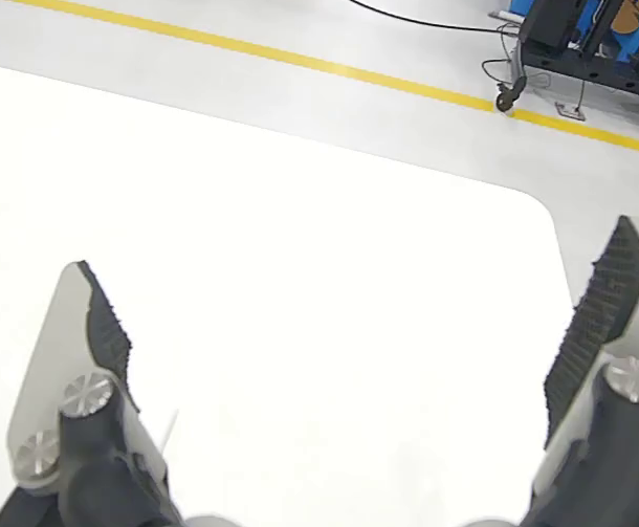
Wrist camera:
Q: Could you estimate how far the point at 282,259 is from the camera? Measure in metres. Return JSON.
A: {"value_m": 0.348}
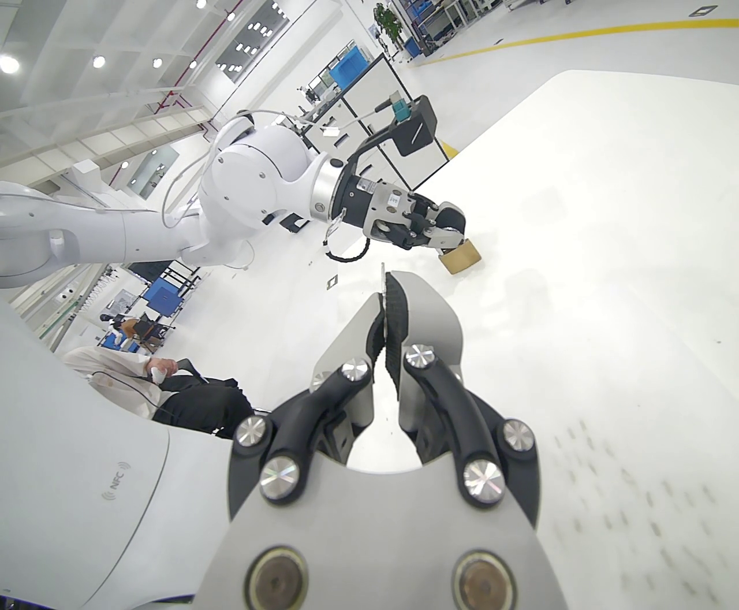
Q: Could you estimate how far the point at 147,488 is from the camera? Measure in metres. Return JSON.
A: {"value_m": 0.279}
